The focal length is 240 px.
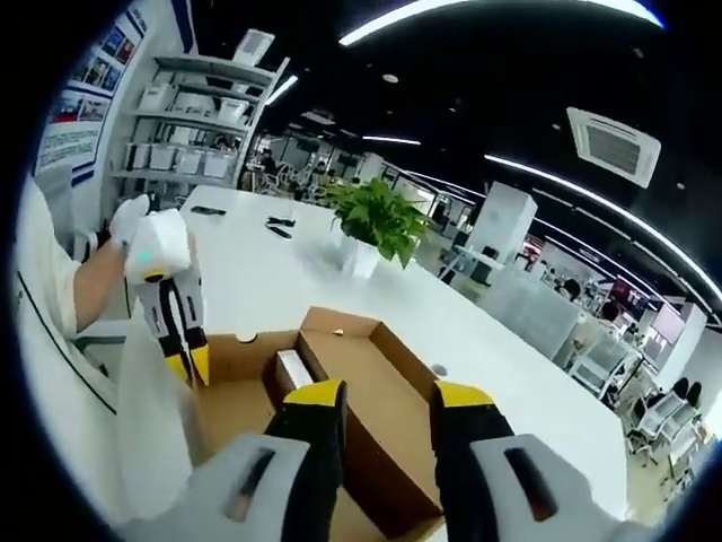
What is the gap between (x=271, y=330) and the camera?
408mm

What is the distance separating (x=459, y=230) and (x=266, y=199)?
16.075 ft

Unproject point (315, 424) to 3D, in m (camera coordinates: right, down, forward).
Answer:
(-0.024, 0.054, 0.072)

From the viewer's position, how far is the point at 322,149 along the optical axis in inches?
200.48

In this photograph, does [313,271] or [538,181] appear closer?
[313,271]

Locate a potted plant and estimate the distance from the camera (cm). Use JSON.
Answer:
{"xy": [378, 219], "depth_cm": 71.4}

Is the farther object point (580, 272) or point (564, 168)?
point (580, 272)

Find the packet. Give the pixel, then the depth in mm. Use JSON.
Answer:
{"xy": [291, 370], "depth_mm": 267}

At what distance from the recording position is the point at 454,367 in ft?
1.714

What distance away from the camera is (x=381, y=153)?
525.5 centimetres

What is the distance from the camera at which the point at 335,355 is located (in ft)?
1.006

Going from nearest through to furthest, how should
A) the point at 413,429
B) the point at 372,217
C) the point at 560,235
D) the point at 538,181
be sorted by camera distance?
the point at 413,429 < the point at 372,217 < the point at 538,181 < the point at 560,235

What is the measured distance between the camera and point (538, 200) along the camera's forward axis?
456.9 centimetres

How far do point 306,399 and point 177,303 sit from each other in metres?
0.199

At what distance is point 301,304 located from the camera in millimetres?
531

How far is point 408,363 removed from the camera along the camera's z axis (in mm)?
362

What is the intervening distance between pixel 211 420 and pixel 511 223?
228.65 inches

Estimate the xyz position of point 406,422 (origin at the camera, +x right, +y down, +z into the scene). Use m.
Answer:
(0.032, 0.179, 0.249)

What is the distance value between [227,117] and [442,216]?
201.19 inches

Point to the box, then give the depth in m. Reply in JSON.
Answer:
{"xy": [361, 373], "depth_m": 0.303}
